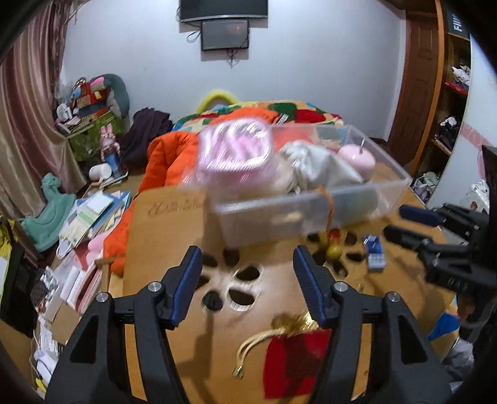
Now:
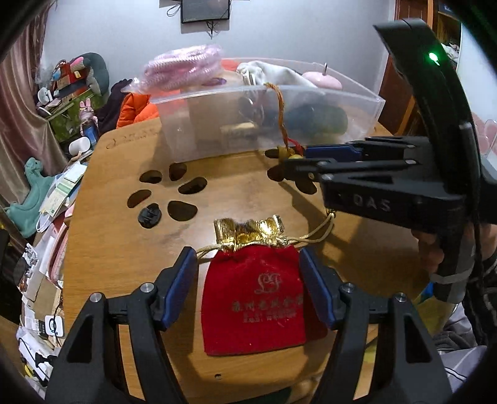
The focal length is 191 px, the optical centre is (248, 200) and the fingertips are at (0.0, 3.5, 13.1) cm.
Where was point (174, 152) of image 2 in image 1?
[230, 241]
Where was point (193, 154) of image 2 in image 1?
[246, 242]
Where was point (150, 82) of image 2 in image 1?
[208, 182]
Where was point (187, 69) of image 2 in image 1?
[247, 175]
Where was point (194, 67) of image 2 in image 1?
[253, 173]
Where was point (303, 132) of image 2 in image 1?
[340, 215]
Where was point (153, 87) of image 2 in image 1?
[213, 189]
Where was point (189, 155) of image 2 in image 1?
[242, 242]
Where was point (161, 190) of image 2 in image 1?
[219, 275]
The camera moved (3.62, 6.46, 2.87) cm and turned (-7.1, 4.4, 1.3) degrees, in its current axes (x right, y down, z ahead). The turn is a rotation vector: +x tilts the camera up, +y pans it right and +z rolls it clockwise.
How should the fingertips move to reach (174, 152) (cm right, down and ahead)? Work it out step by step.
Match in image 1: (230, 241)
Lens distortion: small
Without the rotation = (230, 241) rotated by (7.1, -4.4, -1.3) degrees = (216, 218)
Parallax in y = 218 - 152 = 66 px
Pixels from centre = 218 - 200 = 18 px
Depth = (focal length * move down - pixels from centre * move ahead) / parallax = (191 * 6.46 - 18 * 2.87) / 66 = (1233.86 - 51.66) / 66 = 1182.2 / 66 = 17.9 cm
Right of the camera ≈ -7.5 cm
Down from the camera ≈ -4.9 cm
Offset = (right, down, depth) - fingertips = (-7.5, -4.9, 17.9) - (0.0, 3.5, 13.1) = (-7.5, -8.4, 4.8) cm
Is that point where the fingertips would close? no
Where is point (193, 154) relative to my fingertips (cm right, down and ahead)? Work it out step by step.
Match in image 1: (246, 242)
Lens distortion: small
Without the rotation = (246, 242) rotated by (7.1, -4.4, -1.3) degrees = (232, 218)
Parallax in y = 218 - 154 = 64 px
Pixels from centre = 218 - 200 = 18 px
Depth = (focal length * move down - pixels from centre * move ahead) / parallax = (191 * 6.46 - 18 * 2.87) / 64 = (1233.86 - 51.66) / 64 = 1182.2 / 64 = 18.5 cm
Right of the camera ≈ -5.6 cm
Down from the camera ≈ -4.6 cm
Offset = (right, down, depth) - fingertips = (-5.6, -4.6, 18.5) - (0.0, 3.5, 13.1) = (-5.6, -8.1, 5.4) cm
Is that point where the fingertips would close? no
